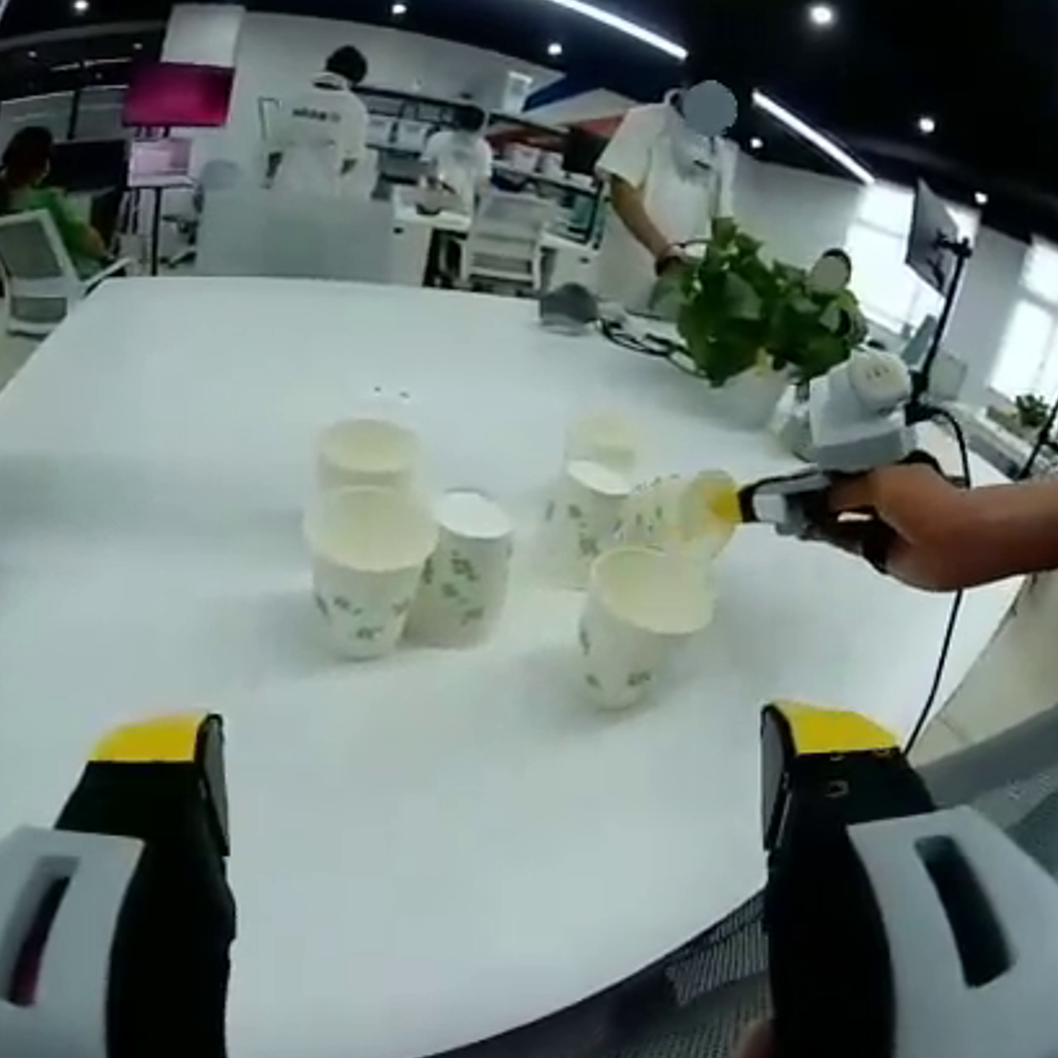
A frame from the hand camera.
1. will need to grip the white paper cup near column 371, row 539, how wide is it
2.2 in.
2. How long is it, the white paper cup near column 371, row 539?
3.9 in.
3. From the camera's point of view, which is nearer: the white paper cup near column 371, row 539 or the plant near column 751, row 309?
The white paper cup.
